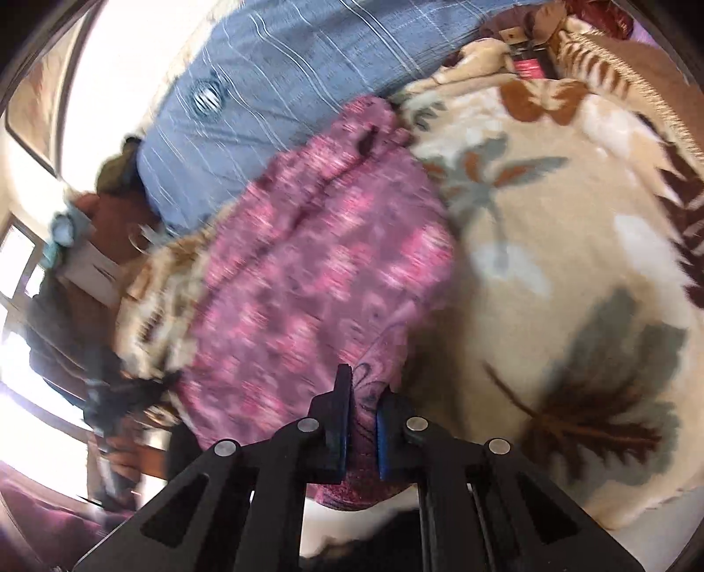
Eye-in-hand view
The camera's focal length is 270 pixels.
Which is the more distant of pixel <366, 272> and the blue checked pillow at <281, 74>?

blue checked pillow at <281, 74>

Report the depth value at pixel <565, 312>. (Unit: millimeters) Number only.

115

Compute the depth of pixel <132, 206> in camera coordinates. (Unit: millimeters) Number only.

679

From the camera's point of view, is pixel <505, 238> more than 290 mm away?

No.

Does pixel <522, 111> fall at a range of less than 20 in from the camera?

Yes.

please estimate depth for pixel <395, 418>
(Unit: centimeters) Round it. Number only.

8

